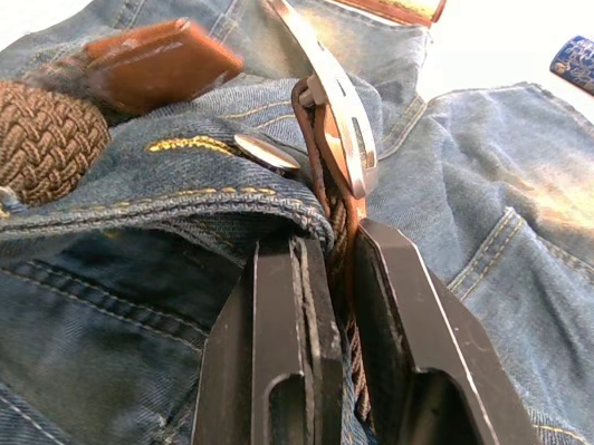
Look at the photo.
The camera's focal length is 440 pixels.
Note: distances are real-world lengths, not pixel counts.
need distance pixel <393, 320> to pixel <420, 433> 1.7 cm
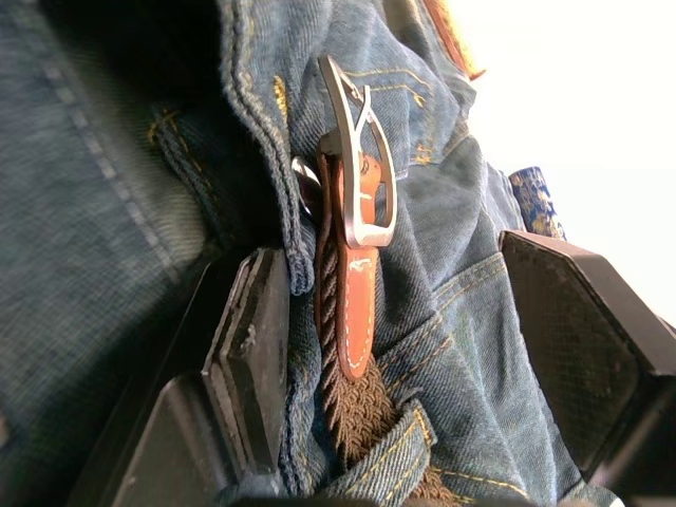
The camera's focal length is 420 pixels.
need distance the buckle @ <359, 158> to pixel <180, 275> 4.7 cm
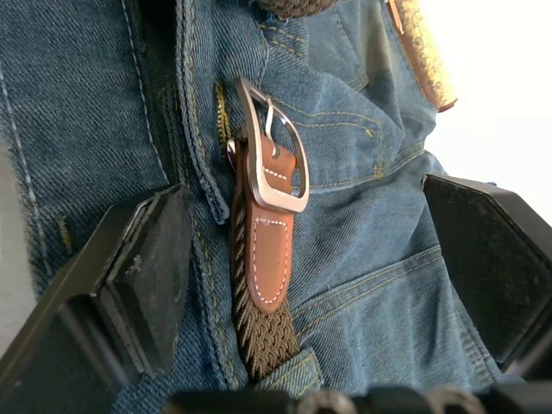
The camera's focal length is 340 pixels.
need distance pixel <109, 230> to the buckle @ <273, 170> 5.7 cm
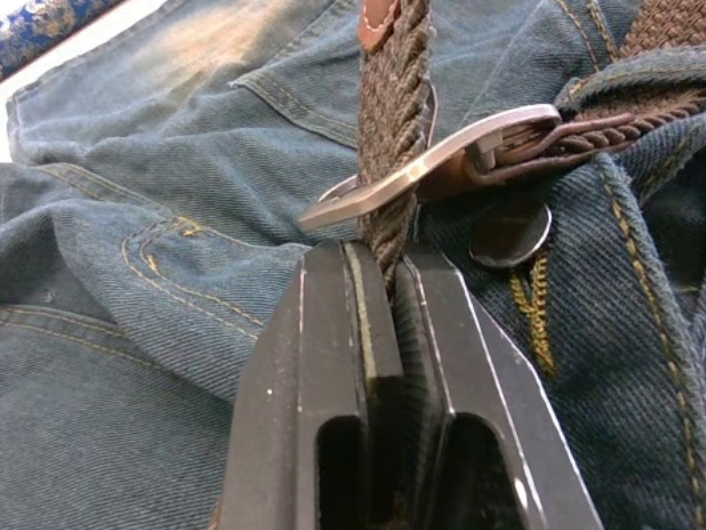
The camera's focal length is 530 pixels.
need distance pixel <689, 476> to the silver buckle @ <410, 173> 5.5 cm
